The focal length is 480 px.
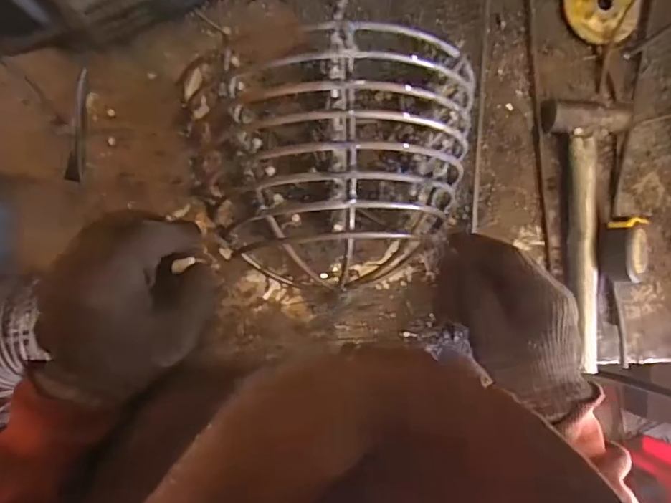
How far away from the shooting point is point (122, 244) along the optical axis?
1.060 feet

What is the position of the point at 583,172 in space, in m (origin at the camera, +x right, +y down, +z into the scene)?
(0.224, -0.072, 0.435)

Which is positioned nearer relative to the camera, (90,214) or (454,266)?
(90,214)

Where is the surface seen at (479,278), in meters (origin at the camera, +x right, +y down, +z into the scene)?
(0.109, 0.020, 0.364)

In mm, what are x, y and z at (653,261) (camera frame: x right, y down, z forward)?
(308, 9, 465)

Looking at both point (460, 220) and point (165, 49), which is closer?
point (165, 49)

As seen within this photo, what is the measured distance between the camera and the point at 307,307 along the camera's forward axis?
41.9 cm

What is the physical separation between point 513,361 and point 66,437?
0.31m

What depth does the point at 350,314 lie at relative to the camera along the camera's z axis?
0.42 m

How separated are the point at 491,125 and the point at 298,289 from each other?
9.27 inches

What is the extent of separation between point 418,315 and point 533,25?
11.43 inches

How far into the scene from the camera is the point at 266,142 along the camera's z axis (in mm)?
419

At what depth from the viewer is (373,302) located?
0.43m

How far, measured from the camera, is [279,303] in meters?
0.41

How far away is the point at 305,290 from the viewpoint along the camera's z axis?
0.42 m

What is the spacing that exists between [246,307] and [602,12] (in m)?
0.42

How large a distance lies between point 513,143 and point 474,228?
91 mm

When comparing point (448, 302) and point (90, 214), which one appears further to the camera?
point (448, 302)

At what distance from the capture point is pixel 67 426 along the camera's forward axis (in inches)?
12.08

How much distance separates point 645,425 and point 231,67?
4.936ft

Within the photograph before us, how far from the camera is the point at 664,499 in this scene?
1.23 meters
